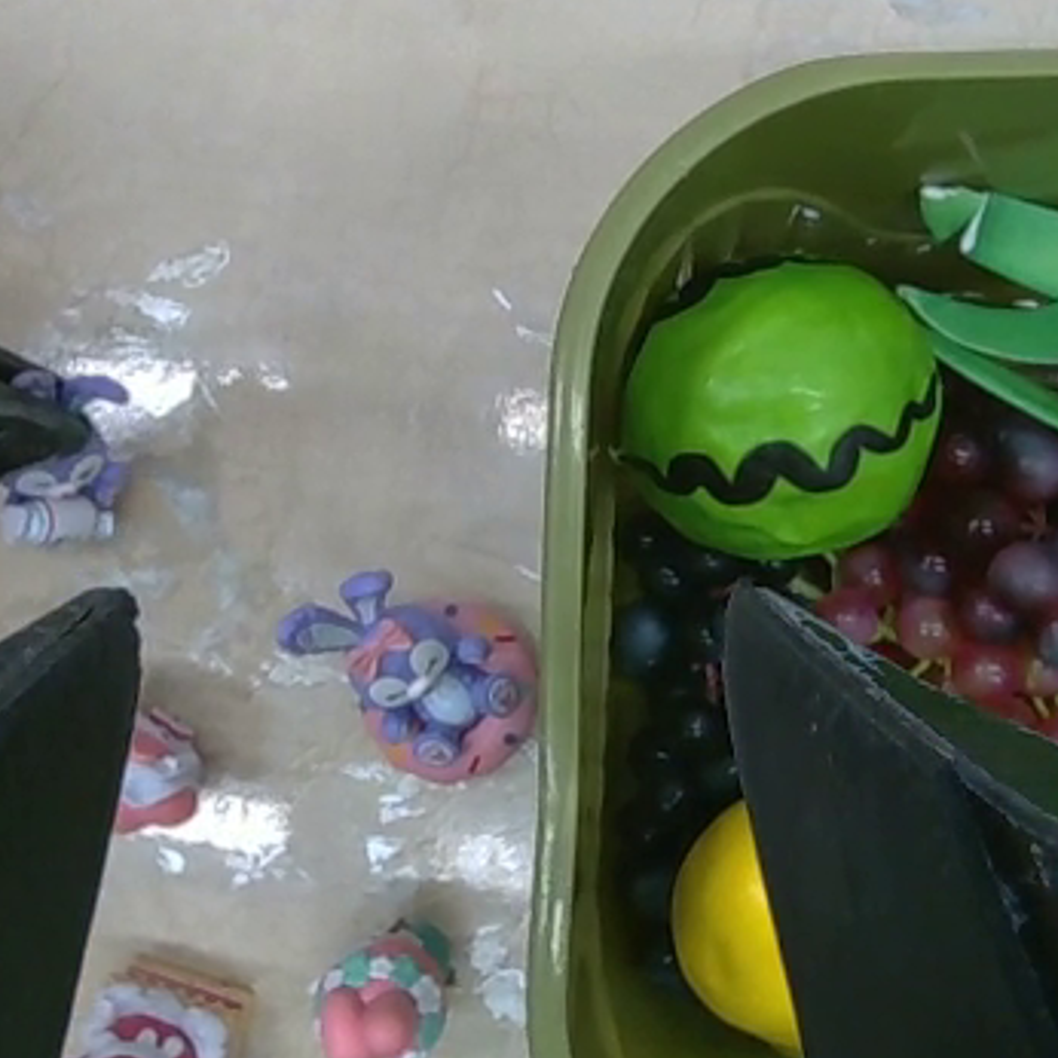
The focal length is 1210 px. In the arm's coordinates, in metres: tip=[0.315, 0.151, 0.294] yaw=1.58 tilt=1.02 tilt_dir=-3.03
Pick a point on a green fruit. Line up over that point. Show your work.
Green fruit: pixel (784, 395)
Where the gripper would land: (569, 624)
Offset right in the picture ≈ 0.059 m
Offset up in the picture ≈ 0.052 m
Picture right, in the arm's axes = (cos(yaw), sin(yaw)) = (cos(1.58), sin(1.58)) = (-0.009, 1.000)
Picture up, in the arm's axes = (-sin(yaw), cos(yaw)) = (-1.000, -0.009)
Move = offset right × picture right + offset up × picture up = 0.059 × (-0.009, 1.000) + 0.052 × (-1.000, -0.009) = (-0.053, 0.059) m
Target = tip + move = (0.315, 0.151) + (-0.053, 0.059) = (0.262, 0.210) m
Distance to move = √((-0.053)² + 0.059²) = 0.079 m
Lined up to begin with (within 0.02 m)? 0.079 ≥ 0.02, so no
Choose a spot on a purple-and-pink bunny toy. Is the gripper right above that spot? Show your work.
Purple-and-pink bunny toy: pixel (444, 671)
Where the gripper would land: (569, 624)
Offset right in the picture ≈ -0.039 m
Offset up in the picture ≈ -0.016 m
Picture right, in the arm's axes = (cos(yaw), sin(yaw)) = (cos(1.58), sin(1.58)) = (-0.009, 1.000)
Picture up, in the arm's axes = (-sin(yaw), cos(yaw)) = (-1.000, -0.009)
Move = offset right × picture right + offset up × picture up = -0.039 × (-0.009, 1.000) + (-0.016) × (-1.000, -0.009) = (0.016, -0.039) m
Target = tip + move = (0.315, 0.151) + (0.016, -0.039) = (0.331, 0.112) m
Distance to move = √(0.016² + (-0.039)²) = 0.042 m
Lined up (within 0.02 m)? 0.042 ≥ 0.02, so no
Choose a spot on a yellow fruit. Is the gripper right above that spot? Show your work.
Yellow fruit: pixel (723, 921)
Where the gripper would land: (569, 624)
Offset right in the picture ≈ 0.043 m
Offset up in the picture ≈ -0.074 m
Picture right, in the arm's axes = (cos(yaw), sin(yaw)) = (cos(1.58), sin(1.58)) = (-0.009, 1.000)
Picture up, in the arm's axes = (-sin(yaw), cos(yaw)) = (-1.000, -0.009)
Move = offset right × picture right + offset up × picture up = 0.043 × (-0.009, 1.000) + (-0.074) × (-1.000, -0.009) = (0.074, 0.044) m
Target = tip + move = (0.315, 0.151) + (0.074, 0.044) = (0.389, 0.195) m
Distance to move = √(0.074² + 0.044²) = 0.086 m
Lined up (within 0.02 m)? 0.086 ≥ 0.02, so no
